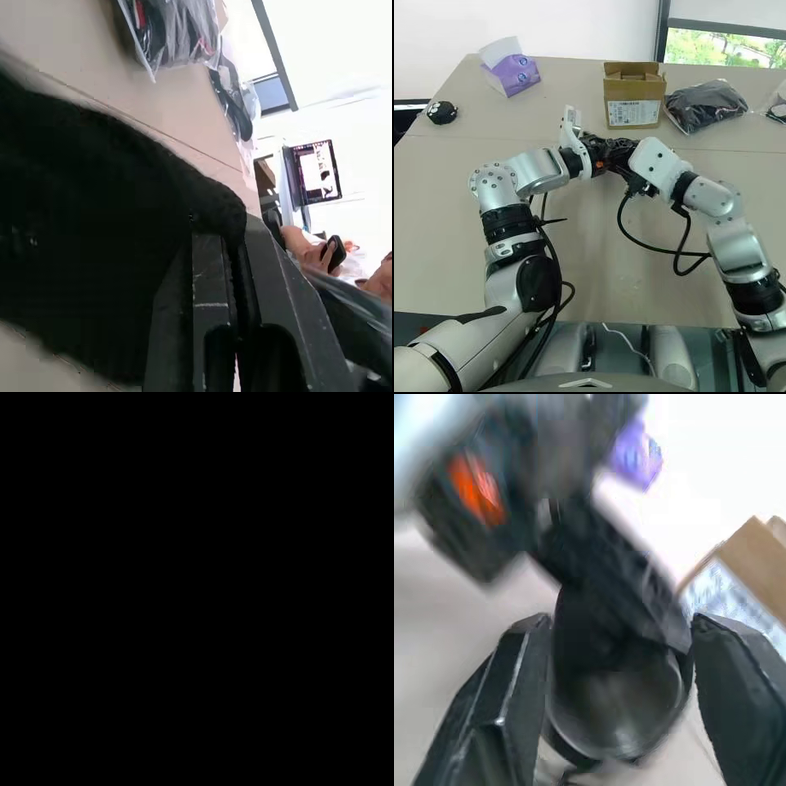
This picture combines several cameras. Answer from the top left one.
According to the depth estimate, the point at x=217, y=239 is 77 mm from the camera.
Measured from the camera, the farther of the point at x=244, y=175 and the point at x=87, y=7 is the point at x=244, y=175.
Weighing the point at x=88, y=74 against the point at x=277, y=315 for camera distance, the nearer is the point at x=277, y=315.
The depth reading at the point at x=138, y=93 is 306 mm.
